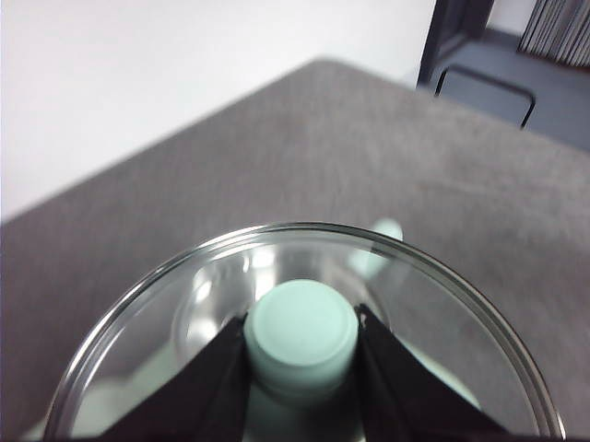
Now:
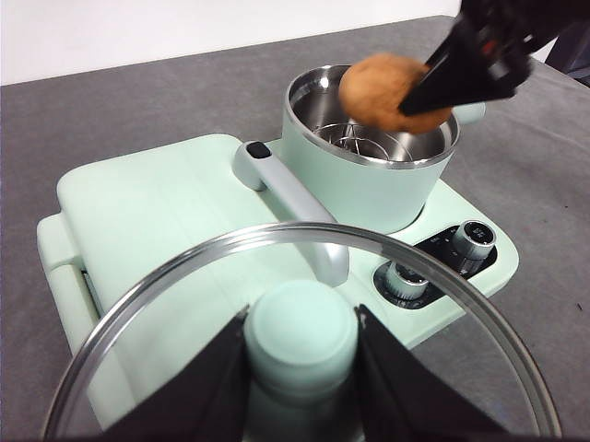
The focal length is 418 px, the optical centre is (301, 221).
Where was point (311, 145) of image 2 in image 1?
hidden
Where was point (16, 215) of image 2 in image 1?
out of view
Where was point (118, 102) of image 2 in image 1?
out of view
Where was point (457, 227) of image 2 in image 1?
hidden
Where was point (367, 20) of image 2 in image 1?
[241, 89]
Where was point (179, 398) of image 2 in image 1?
on the gripper
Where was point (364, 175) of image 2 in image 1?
out of view
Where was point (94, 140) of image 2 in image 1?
out of view
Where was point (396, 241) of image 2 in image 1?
moved
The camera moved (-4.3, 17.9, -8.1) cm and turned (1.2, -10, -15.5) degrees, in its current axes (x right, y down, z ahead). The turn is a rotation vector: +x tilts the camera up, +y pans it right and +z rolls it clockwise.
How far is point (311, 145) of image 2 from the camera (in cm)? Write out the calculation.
Match in image 1: hidden, so can't triangulate
Estimated depth ≈ 33.9 cm
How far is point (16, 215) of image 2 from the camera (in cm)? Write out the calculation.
Match in image 1: out of view, so can't triangulate
Estimated depth ≈ 41.8 cm
